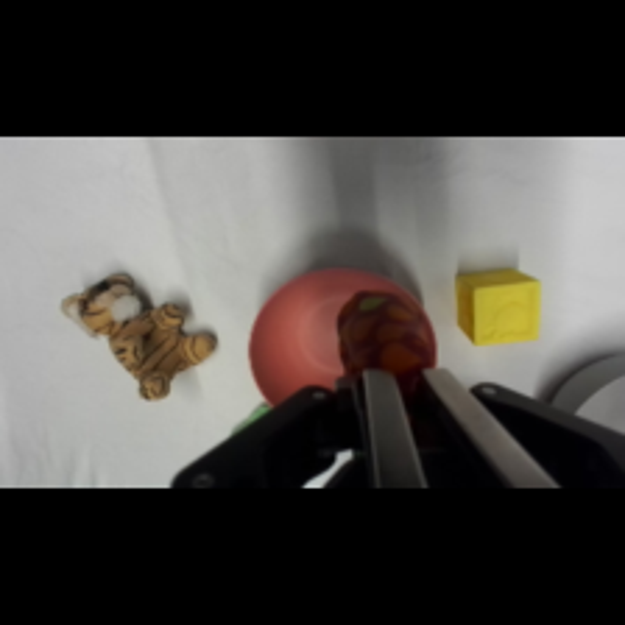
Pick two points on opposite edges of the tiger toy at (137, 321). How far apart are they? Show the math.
Actual span ~ 12.1 cm
Endpoints: (100, 282), (182, 369)
Span in pixels = sqrt((182 - 100)**2 + (369 - 282)**2) = 120 px
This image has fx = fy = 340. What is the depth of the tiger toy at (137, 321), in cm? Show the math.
Distance from the camera = focal length * actual span / span in pixels = 340 * 12.1 / 120 = 34.3 cm
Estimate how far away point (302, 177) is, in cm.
32.3
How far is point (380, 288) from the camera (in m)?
0.317
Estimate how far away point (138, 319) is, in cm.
35.2
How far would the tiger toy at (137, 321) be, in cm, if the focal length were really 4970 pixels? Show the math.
Distance from the camera = focal length * actual span / span in pixels = 4970 * 12.1 / 120 = 501.1 cm
